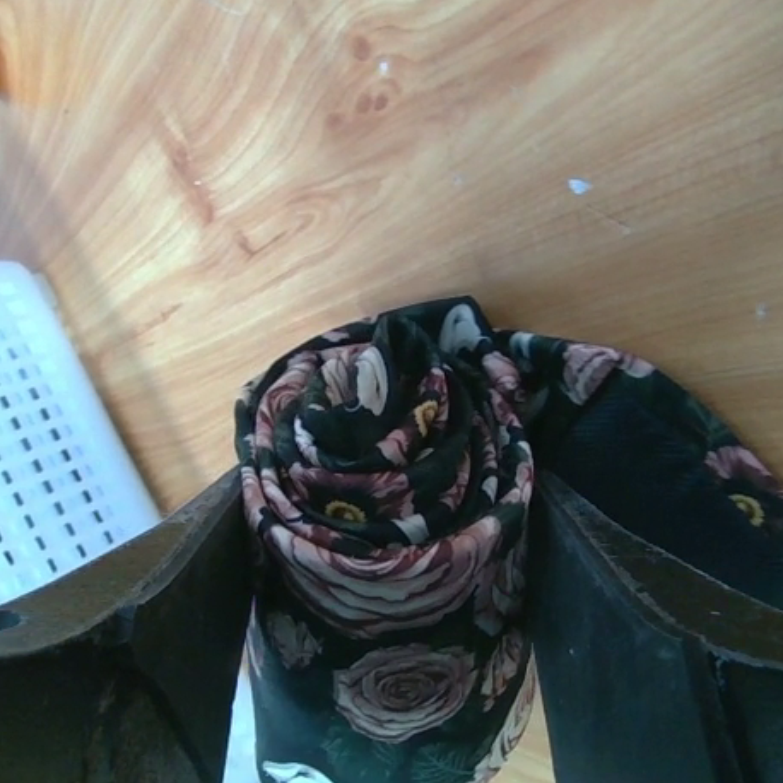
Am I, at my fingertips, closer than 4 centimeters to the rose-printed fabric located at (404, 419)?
yes
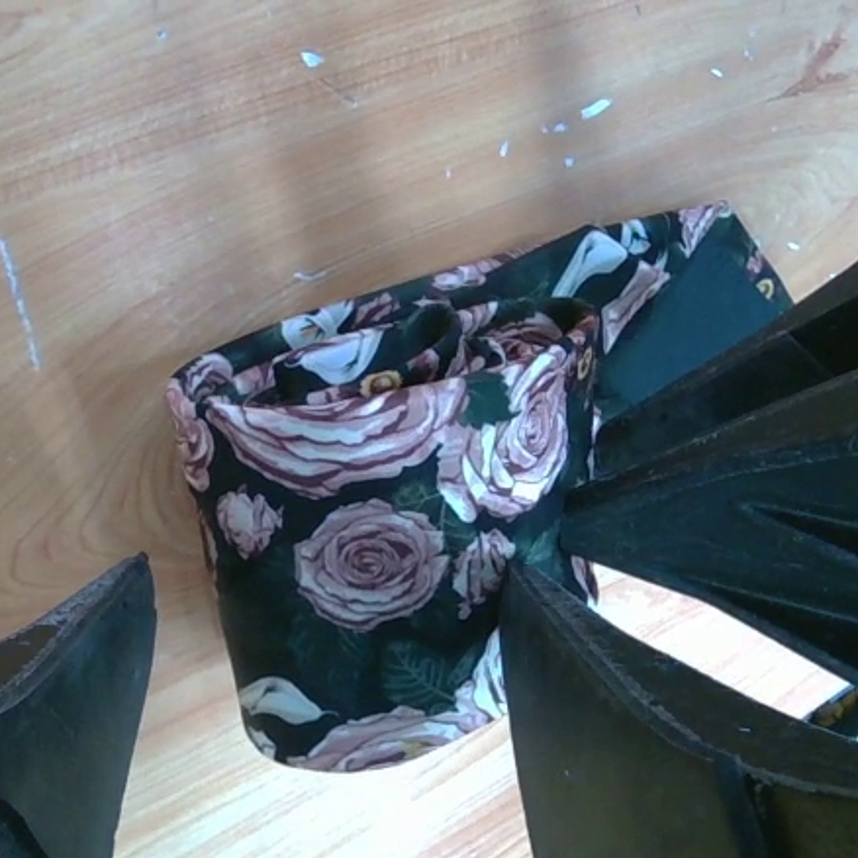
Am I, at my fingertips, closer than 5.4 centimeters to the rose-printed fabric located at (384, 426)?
yes
